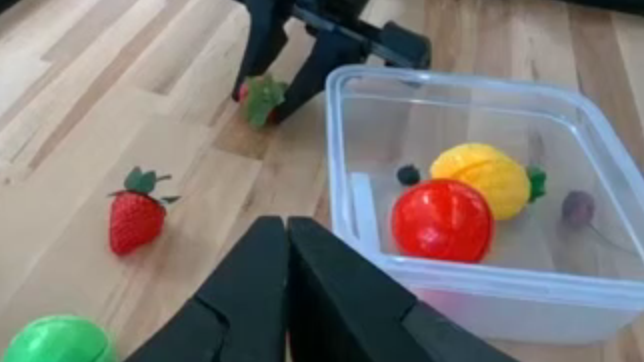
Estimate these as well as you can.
the tiny dark berry located at (577,205) horizontal side vs hand: Right.
lateral correction for the strawberry located at (137,223): Left.
the yellow fruit located at (475,163) lateral position vs fingertips: Right by 13.1 centimeters.
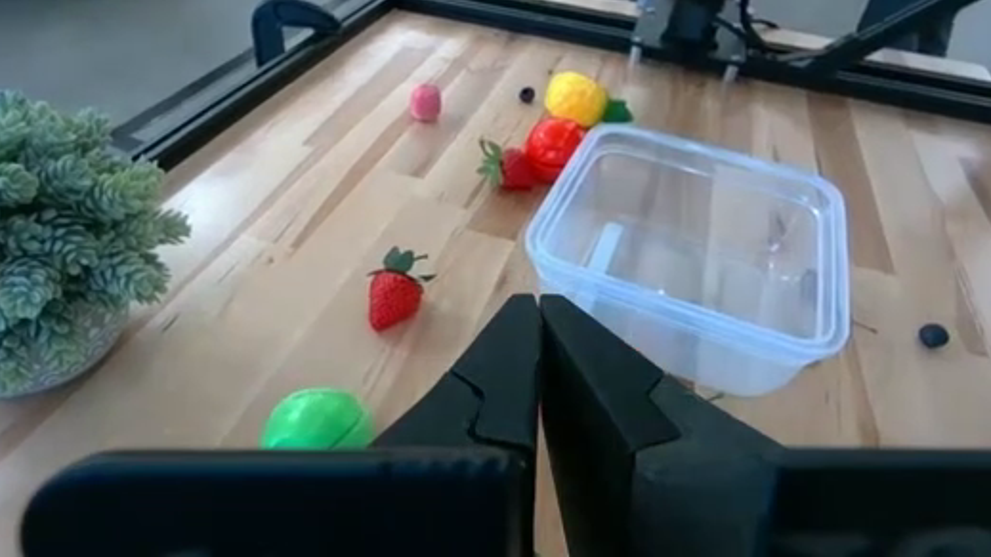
the bushy grey-green plant located at (21,222) horizontal side vs hand: Left.
lateral correction for the red tomato located at (556,136): Right.
the strawberry located at (396,290) lateral position vs fingertips: Left by 6.7 centimeters.
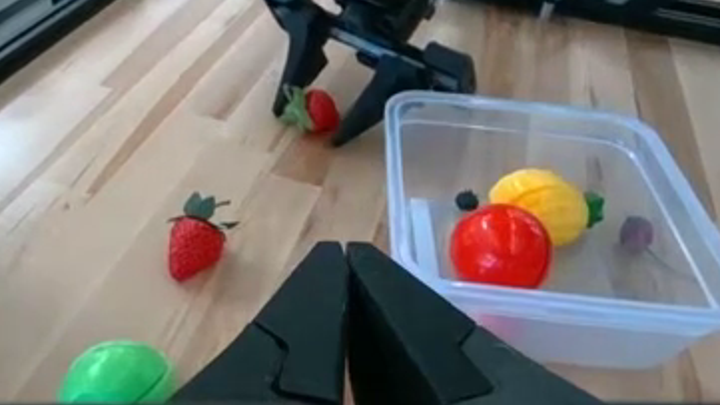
the red tomato located at (501,246) horizontal side vs hand: Right.
lateral correction for the yellow fruit located at (533,188): Right.
the strawberry located at (196,246) lateral position vs fingertips: Left by 6.7 centimeters.
